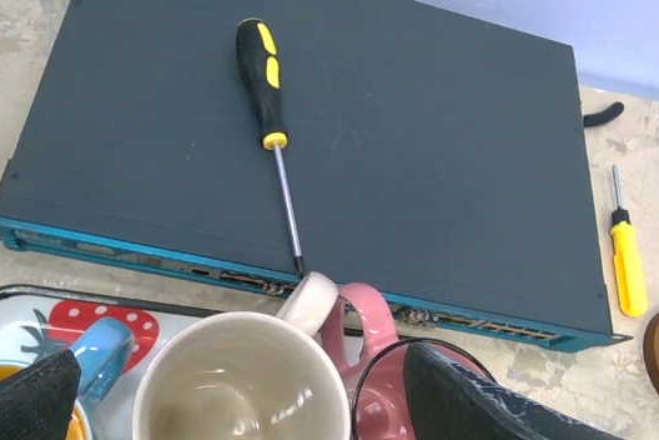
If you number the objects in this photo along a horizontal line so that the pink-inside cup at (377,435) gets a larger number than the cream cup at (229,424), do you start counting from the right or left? Left
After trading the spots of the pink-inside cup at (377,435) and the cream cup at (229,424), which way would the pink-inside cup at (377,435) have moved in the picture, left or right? Left
